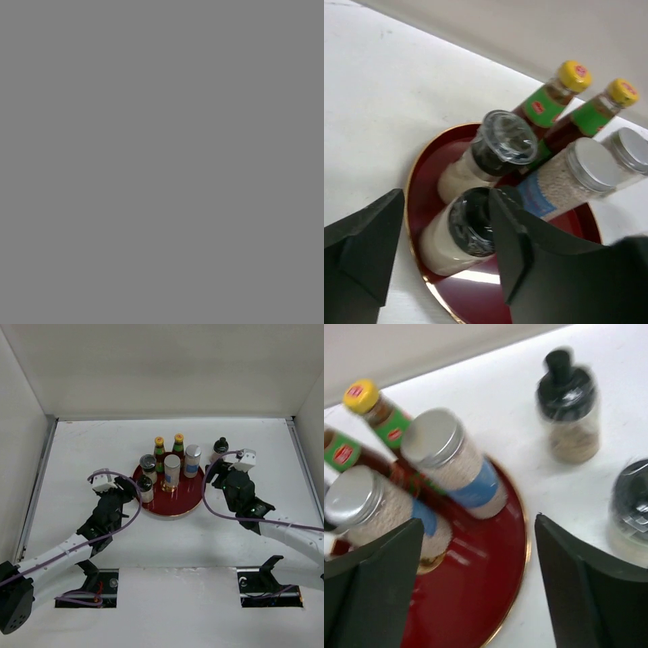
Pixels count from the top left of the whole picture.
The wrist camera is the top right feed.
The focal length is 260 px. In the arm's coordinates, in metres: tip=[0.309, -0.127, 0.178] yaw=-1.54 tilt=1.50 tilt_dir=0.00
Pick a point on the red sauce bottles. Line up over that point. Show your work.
Red sauce bottles: at (553, 101)
Going straight down, the gripper lands at: (381, 265)
Error right in the picture ≈ 0.116 m
Error up in the picture ≈ 0.133 m
Picture right, in the arm's axes = (cos(yaw), sin(yaw)) = (cos(-1.54), sin(-1.54)) = (0.031, -1.000)
Picture up, in the arm's axes = (-sin(yaw), cos(yaw)) = (1.000, 0.031)
Move = error right × picture right + error up × picture up = 0.116 × (0.031, -1.000) + 0.133 × (1.000, 0.031) = (0.137, -0.112) m
Target = tip + move = (0.309, -0.127) + (0.137, -0.112) = (0.446, -0.239) m
Distance to move = √(0.137² + (-0.112)²) = 0.177 m
Lined up already (within 0.02 m)? 0.177 ≥ 0.02, so no
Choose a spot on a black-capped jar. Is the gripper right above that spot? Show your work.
Black-capped jar: at (462, 233)
Going straight down, the gripper lands at: (381, 265)
Error right in the picture ≈ 0.041 m
Error up in the picture ≈ 0.005 m
Picture right, in the arm's axes = (cos(yaw), sin(yaw)) = (cos(-1.54), sin(-1.54)) = (0.031, -1.000)
Picture up, in the arm's axes = (-sin(yaw), cos(yaw)) = (1.000, 0.031)
Move = error right × picture right + error up × picture up = 0.041 × (0.031, -1.000) + 0.005 × (1.000, 0.031) = (0.006, -0.041) m
Target = tip + move = (0.309, -0.127) + (0.006, -0.041) = (0.315, -0.168) m
Distance to move = √(0.006² + (-0.041)²) = 0.041 m
Lined up (within 0.02 m)? 0.041 ≥ 0.02, so no
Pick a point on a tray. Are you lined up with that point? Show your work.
Tray: at (417, 203)
Going straight down, the gripper lands at: (381, 265)
Error right in the picture ≈ 0.031 m
Error up in the picture ≈ 0.076 m
Picture right, in the arm's axes = (cos(yaw), sin(yaw)) = (cos(-1.54), sin(-1.54)) = (0.031, -1.000)
Picture up, in the arm's axes = (-sin(yaw), cos(yaw)) = (1.000, 0.031)
Move = error right × picture right + error up × picture up = 0.031 × (0.031, -1.000) + 0.076 × (1.000, 0.031) = (0.077, -0.029) m
Target = tip + move = (0.309, -0.127) + (0.077, -0.029) = (0.386, -0.156) m
Distance to move = √(0.077² + (-0.029)²) = 0.082 m
Lined up (within 0.02 m)? 0.082 ≥ 0.02, so no
